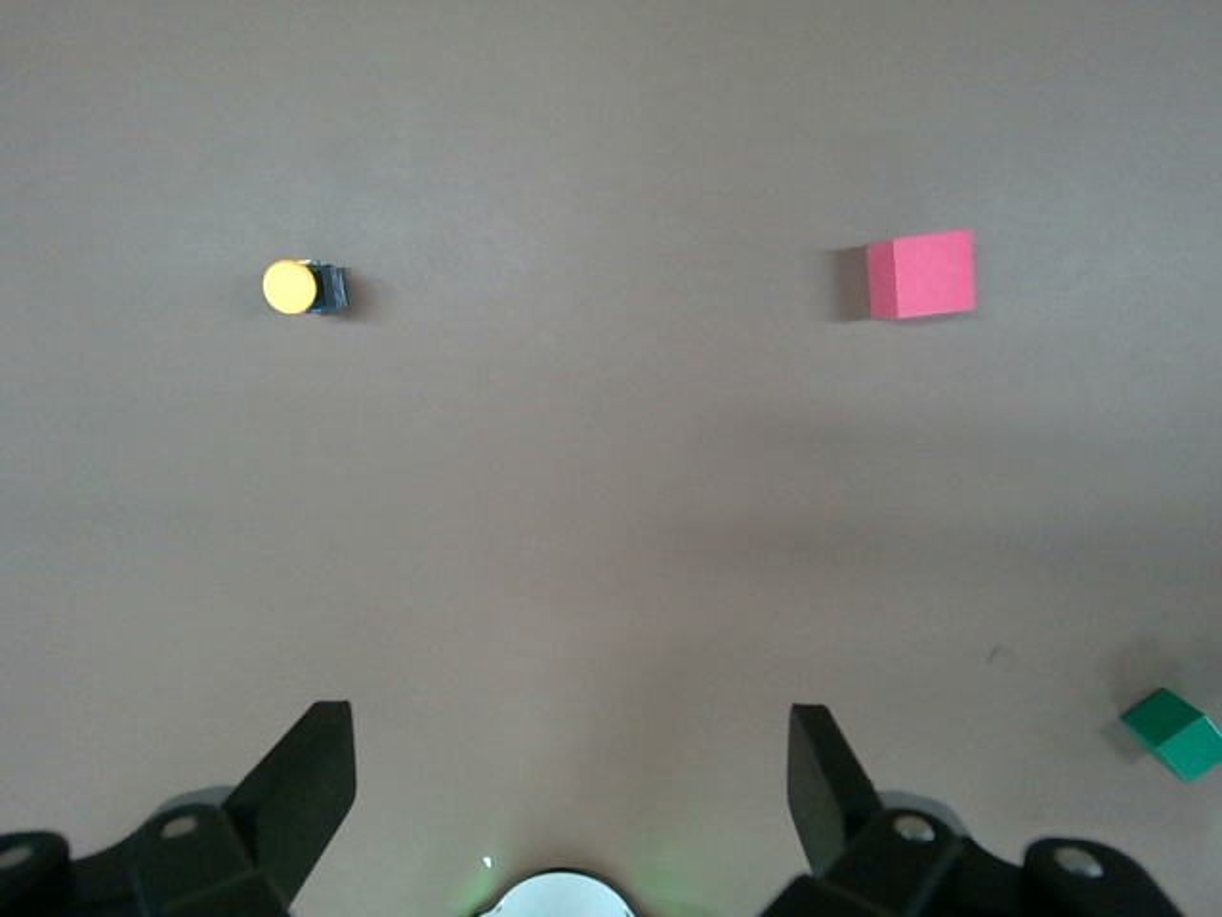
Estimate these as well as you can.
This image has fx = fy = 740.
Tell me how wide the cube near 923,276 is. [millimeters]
about 74 millimeters
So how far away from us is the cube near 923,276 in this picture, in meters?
about 0.551 meters
